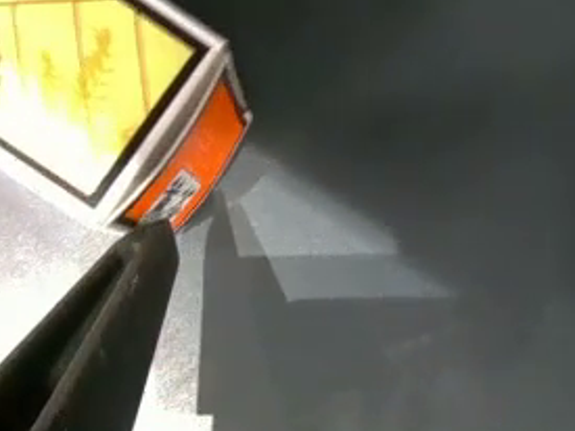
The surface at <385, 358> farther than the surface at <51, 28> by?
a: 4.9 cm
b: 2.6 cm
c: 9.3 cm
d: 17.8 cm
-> a
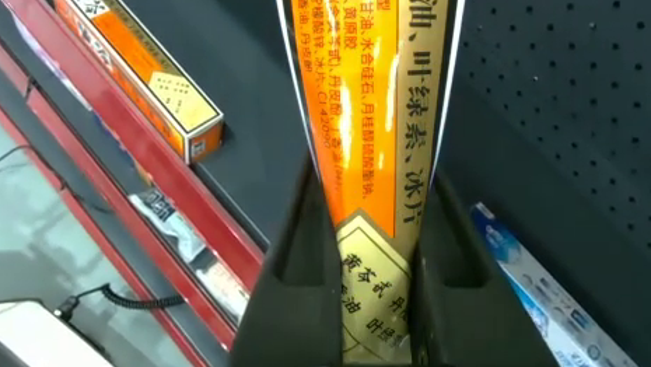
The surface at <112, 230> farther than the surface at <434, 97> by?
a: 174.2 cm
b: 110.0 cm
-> b
